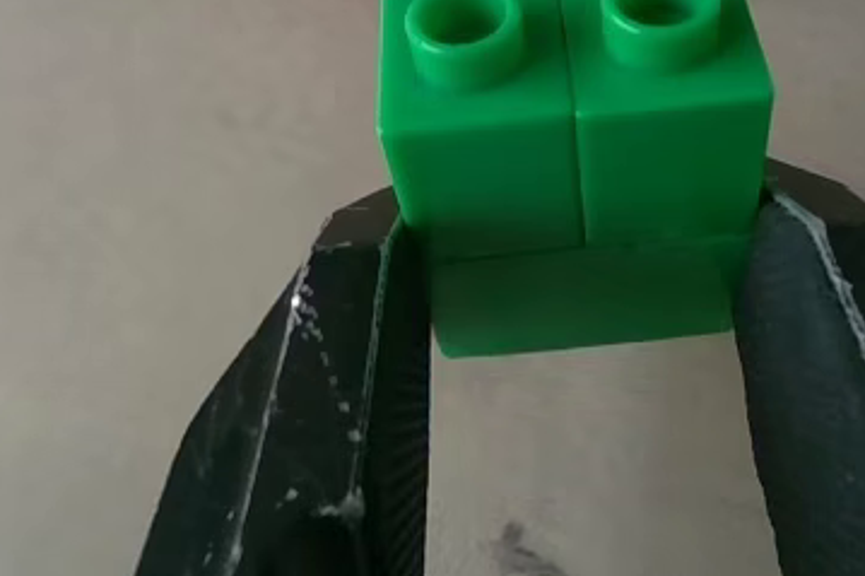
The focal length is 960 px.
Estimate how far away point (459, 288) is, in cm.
9.8
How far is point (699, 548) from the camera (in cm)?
9.3
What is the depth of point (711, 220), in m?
0.088
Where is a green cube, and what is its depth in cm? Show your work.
Position in the image: (475, 114)
Edge pixels: (378, 68), (566, 53)
Size in pixels = sqrt((566 - 378)^2 + (68 - 53)^2) = 189 px
Actual size: about 1.7 cm
Distance from the camera = focal length * actual size / size in pixels = 960 * 1.7 / 189 = 8.6 cm
